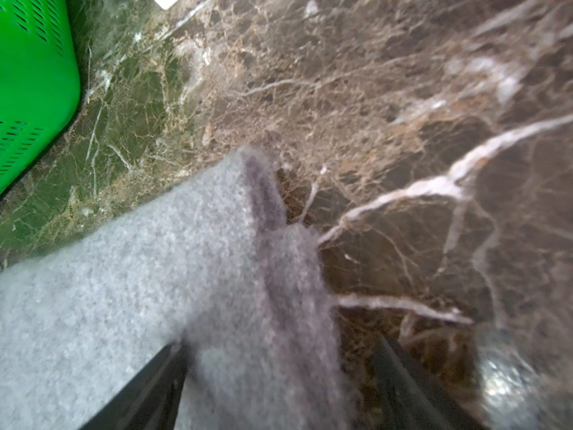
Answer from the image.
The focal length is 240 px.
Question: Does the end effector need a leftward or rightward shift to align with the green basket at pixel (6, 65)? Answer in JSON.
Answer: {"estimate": "left"}

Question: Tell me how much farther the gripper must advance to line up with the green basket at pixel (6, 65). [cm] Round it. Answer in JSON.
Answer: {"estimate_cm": 12}

